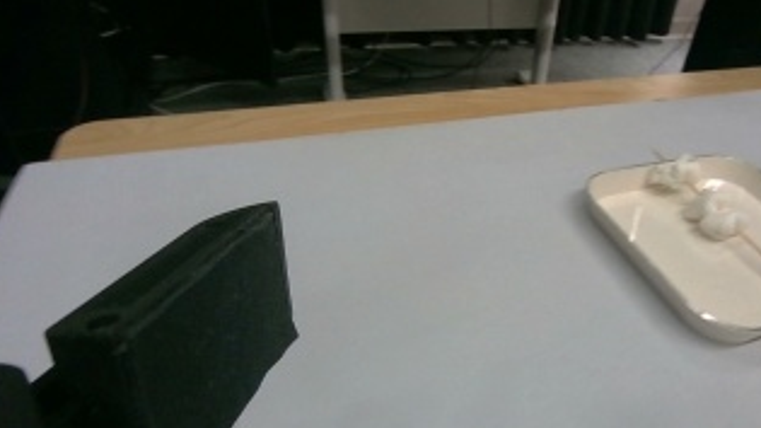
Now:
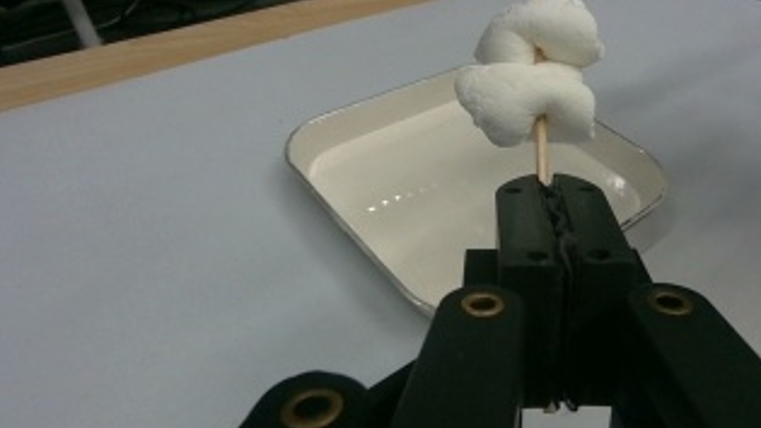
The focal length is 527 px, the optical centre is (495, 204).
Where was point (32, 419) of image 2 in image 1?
[439, 318]
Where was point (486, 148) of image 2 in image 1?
[727, 220]
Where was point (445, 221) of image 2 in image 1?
[699, 265]
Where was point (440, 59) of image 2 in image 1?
[683, 146]
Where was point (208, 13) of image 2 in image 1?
[423, 76]
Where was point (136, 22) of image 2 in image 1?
[367, 75]
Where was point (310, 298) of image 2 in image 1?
[603, 293]
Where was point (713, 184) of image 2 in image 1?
out of view
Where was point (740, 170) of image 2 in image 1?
out of view
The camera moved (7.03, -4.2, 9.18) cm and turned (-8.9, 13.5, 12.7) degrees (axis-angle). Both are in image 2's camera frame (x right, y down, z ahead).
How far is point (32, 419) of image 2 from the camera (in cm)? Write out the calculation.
Same point in image 1: (439, 318)
Lens distortion: small
Without the rotation = (439, 318) rotated by (8.9, -13.5, -12.7) degrees = (330, 262)
Disparity in x = 330 - 32 = 298 px
Pixels from centre = 330 - 495 = -165 px
Depth = (focal length * move right - pixels from centre * move ahead) / disparity = (527 * 7.03 - (-165) * 9.18) / 298 = (3704.81 - (-1514.7)) / 298 = 5219.51 / 298 = 17.5 cm
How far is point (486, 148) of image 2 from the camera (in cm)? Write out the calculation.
Same point in image 1: (727, 220)
Lens distortion: small
Without the rotation = (727, 220) rotated by (8.9, -13.5, -12.7) degrees = (582, 104)
Disparity in x = 582 - 486 = 96 px
Pixels from centre = 582 - 495 = 87 px
Depth = (focal length * move right - pixels from centre * move ahead) / disparity = (527 * 7.03 - 87 * 9.18) / 96 = (3704.81 - 798.66) / 96 = 2906.15 / 96 = 30.3 cm
